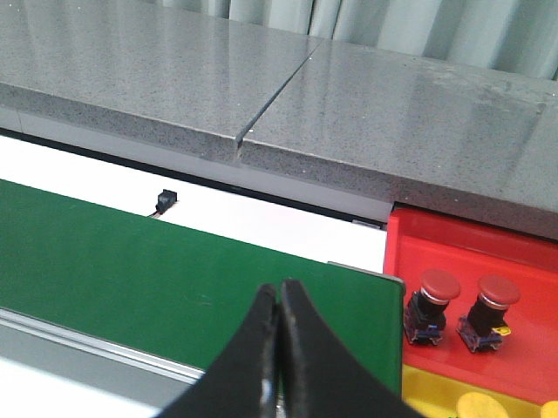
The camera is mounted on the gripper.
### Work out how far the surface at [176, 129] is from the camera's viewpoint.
60 centimetres

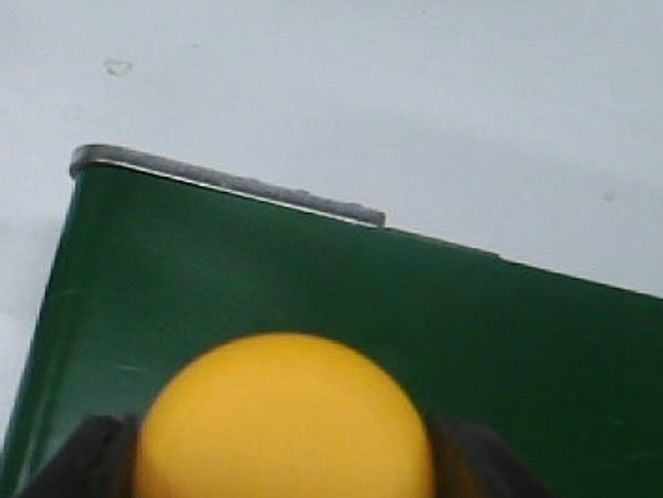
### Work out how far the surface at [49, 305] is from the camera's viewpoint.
22 centimetres

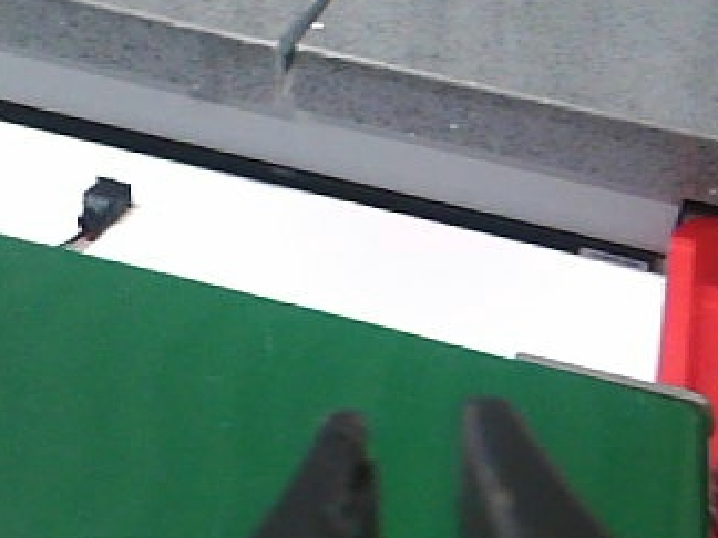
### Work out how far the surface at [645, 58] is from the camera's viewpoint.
61 centimetres

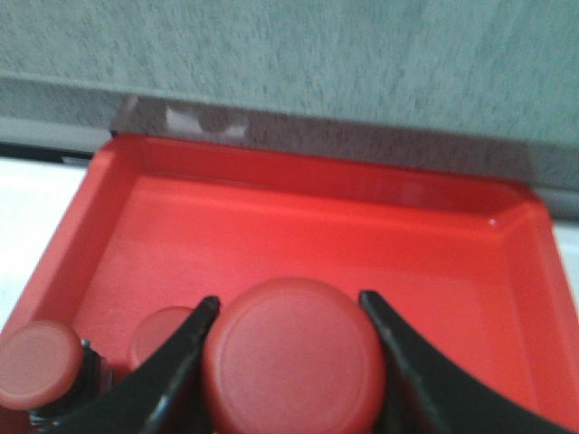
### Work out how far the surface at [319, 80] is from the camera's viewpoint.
26 centimetres

